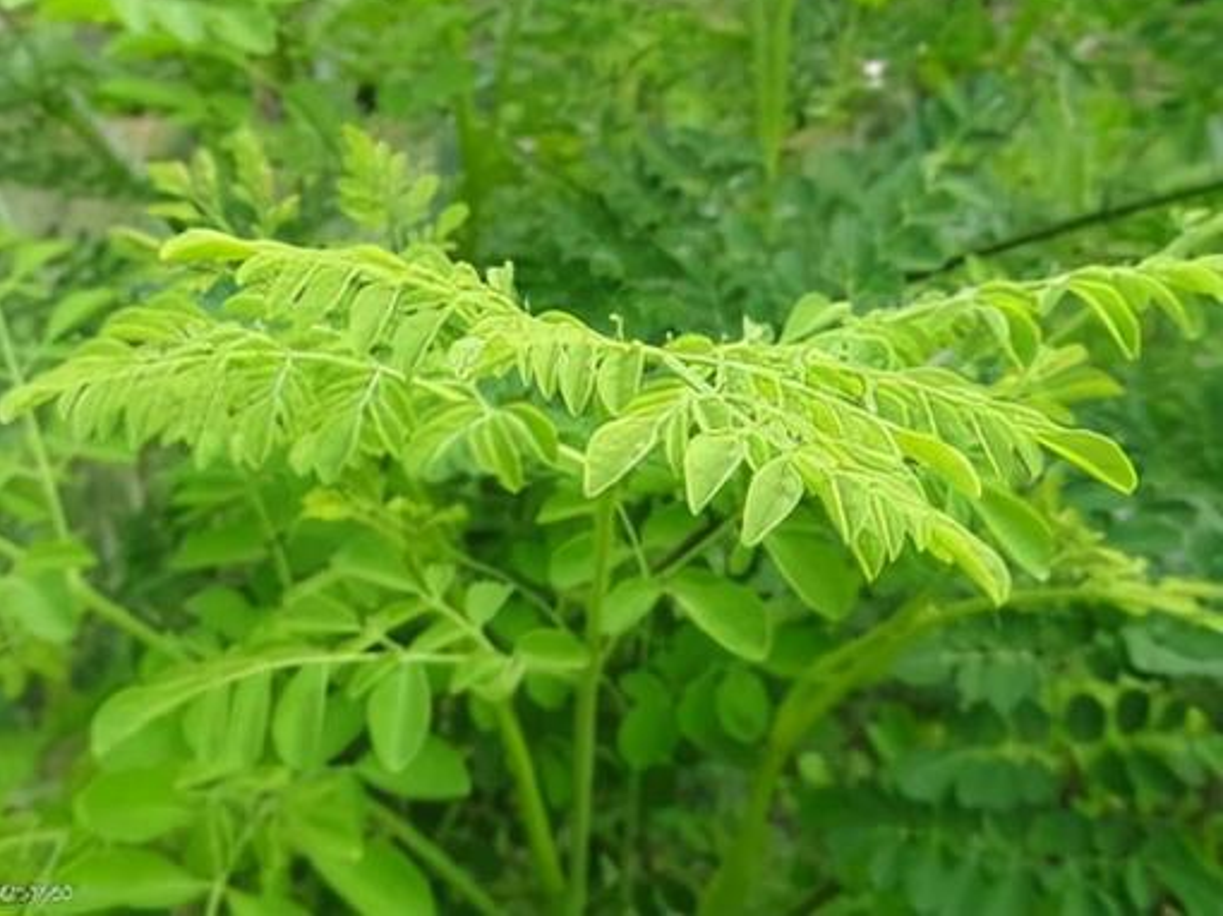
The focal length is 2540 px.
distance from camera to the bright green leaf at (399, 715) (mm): 418
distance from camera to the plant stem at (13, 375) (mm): 512
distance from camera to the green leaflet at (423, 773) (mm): 456
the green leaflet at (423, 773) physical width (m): 0.011
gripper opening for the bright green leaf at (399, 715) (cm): 1.0
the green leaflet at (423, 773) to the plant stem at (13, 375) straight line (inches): 4.8
